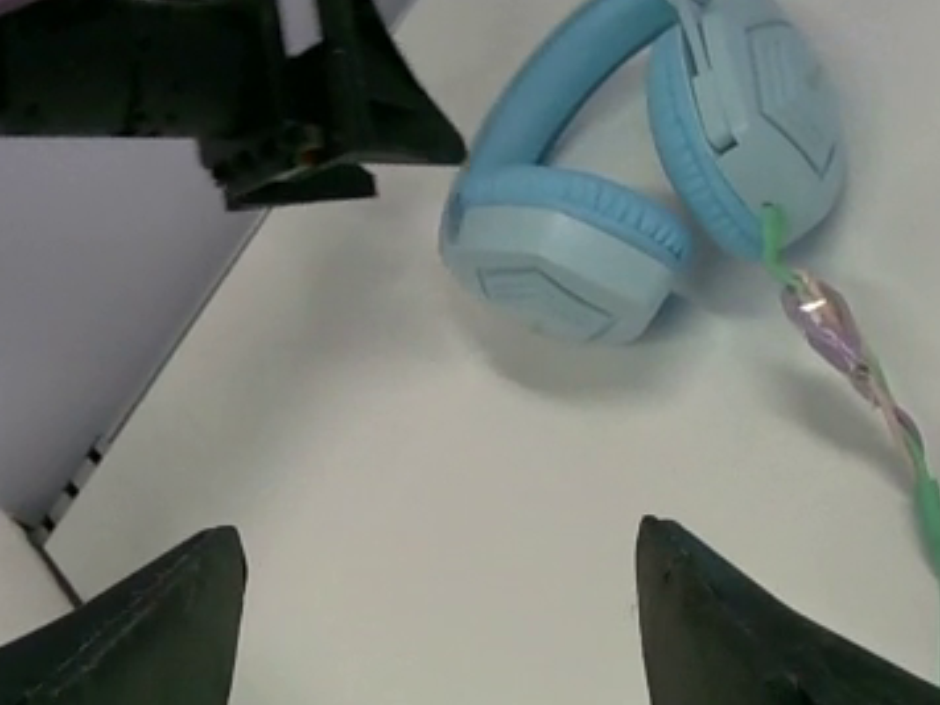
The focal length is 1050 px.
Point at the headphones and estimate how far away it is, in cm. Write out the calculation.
Position in the image: (571, 252)
Opposite edges: (451, 267), (805, 47)
Apparent span = sqrt((805 - 451)^2 + (267 - 47)^2) = 417 px
Actual span: about 16.7 cm
Distance = focal length * actual span / apparent span = 1050 * 16.7 / 417 = 42.1 cm
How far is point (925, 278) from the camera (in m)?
0.404
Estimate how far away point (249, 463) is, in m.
0.614
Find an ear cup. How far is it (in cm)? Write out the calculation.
Position in the image: (719, 207)
Opposite edges: (652, 55), (738, 254)
Apparent span = sqrt((738 - 652)^2 + (254 - 55)^2) = 217 px
Actual span: about 8.7 cm
Distance = focal length * actual span / apparent span = 1050 * 8.7 / 217 = 42.1 cm
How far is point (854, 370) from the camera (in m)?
0.365
